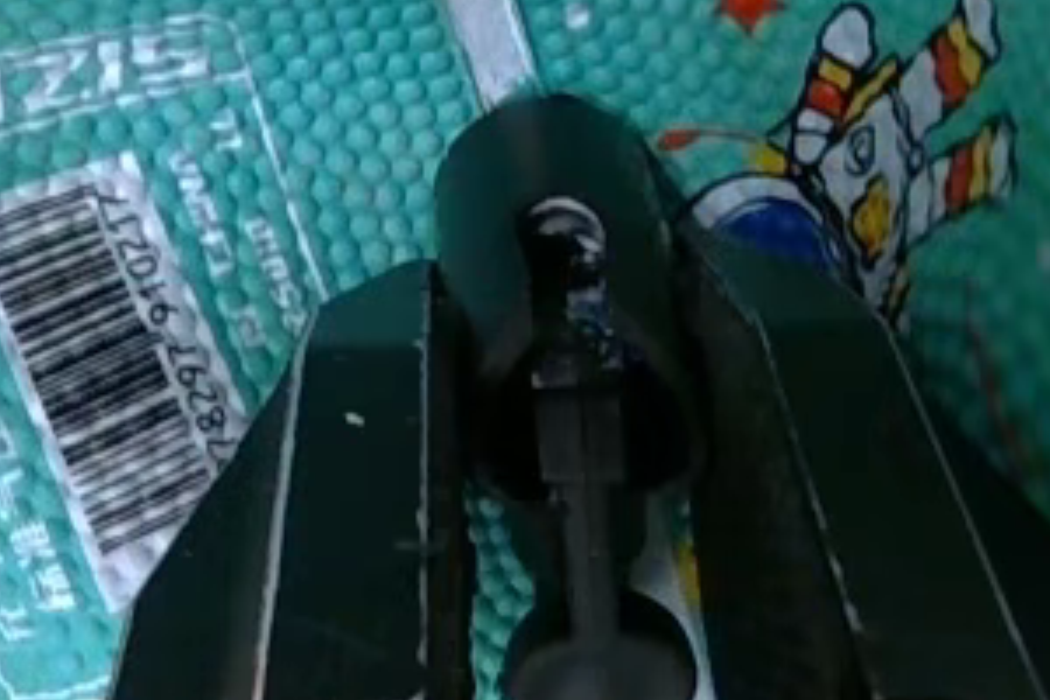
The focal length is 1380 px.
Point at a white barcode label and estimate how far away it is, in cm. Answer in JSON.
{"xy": [134, 411], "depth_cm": 9.8}
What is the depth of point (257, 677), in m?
0.06
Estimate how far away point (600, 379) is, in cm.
8.4
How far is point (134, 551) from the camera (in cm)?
9.8
